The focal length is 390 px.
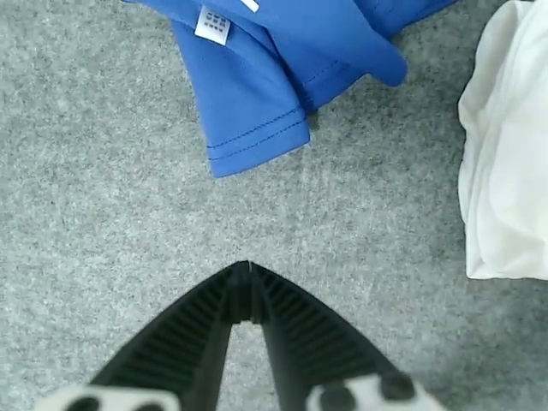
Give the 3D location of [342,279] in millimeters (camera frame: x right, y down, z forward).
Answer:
(42, 43, 229)

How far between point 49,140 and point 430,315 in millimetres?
245

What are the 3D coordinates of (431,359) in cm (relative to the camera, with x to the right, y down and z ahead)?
(9.7, 9.3, 23.7)

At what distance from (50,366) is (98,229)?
105mm

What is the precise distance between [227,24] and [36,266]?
0.616 ft

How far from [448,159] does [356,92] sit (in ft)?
0.204

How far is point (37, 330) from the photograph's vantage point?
9.92 inches

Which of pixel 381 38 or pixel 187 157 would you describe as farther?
pixel 187 157

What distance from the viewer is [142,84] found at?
21.2cm

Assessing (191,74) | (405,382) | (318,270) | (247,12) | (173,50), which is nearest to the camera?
(405,382)

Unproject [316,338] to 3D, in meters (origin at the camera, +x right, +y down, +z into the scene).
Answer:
(0.011, 0.032, 0.095)

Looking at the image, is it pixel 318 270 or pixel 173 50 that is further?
pixel 318 270

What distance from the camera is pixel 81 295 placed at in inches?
9.63

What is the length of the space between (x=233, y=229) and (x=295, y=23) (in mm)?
115

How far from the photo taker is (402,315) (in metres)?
0.232

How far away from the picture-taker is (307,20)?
16.4 cm

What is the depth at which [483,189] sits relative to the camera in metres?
0.197

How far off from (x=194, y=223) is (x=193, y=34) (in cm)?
10.3

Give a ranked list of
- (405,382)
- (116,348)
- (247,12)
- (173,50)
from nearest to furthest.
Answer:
(405,382) < (247,12) < (173,50) < (116,348)

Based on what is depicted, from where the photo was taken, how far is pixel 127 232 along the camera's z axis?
23.3cm

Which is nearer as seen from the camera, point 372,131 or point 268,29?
point 268,29

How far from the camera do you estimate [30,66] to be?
0.703ft

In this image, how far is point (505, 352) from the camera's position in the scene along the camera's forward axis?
0.767 feet
